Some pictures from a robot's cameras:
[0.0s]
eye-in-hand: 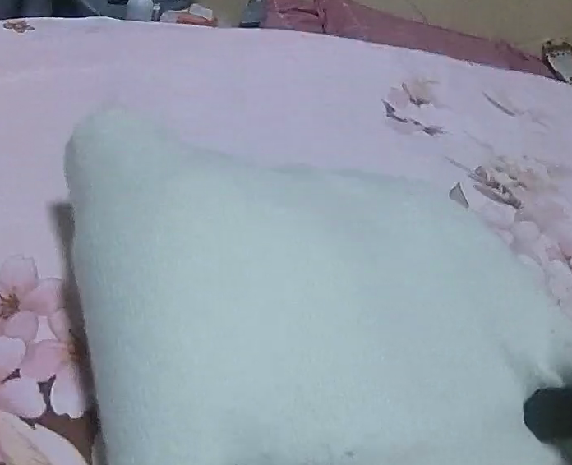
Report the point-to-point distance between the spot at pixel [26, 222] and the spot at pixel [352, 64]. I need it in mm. 340 mm.
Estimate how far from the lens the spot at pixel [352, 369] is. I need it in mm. 186 mm.
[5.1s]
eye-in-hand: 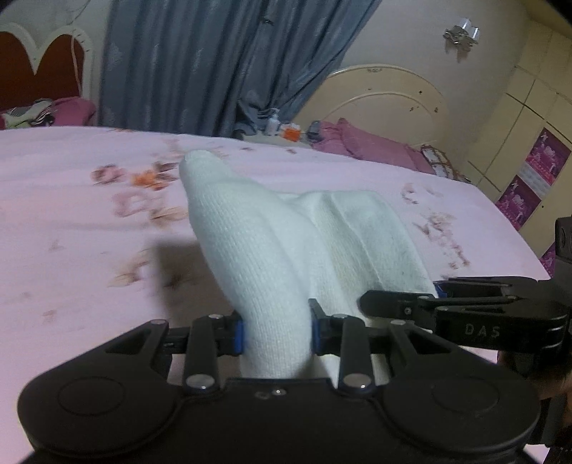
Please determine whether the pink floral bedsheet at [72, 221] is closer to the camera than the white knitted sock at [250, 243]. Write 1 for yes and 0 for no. 0
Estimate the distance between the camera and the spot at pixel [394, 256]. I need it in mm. 189 mm.
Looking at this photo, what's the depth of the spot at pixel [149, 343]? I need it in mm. 73 mm.
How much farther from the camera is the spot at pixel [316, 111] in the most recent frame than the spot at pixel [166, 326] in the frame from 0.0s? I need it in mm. 1390 mm.
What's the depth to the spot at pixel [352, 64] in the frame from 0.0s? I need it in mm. 510 mm.
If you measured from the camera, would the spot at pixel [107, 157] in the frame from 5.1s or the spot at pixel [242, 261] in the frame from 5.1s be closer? The spot at pixel [242, 261] in the frame from 5.1s.
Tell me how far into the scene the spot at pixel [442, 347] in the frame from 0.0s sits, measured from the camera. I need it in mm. 206 mm.
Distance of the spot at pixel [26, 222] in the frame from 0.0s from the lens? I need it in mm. 249 mm.
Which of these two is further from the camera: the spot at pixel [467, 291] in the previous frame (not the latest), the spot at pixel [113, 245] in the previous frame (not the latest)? The spot at pixel [467, 291] in the previous frame (not the latest).
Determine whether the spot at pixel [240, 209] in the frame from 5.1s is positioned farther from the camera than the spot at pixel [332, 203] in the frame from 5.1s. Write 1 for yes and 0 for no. 0
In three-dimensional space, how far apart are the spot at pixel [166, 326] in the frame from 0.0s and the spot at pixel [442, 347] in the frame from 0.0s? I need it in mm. 96 mm.
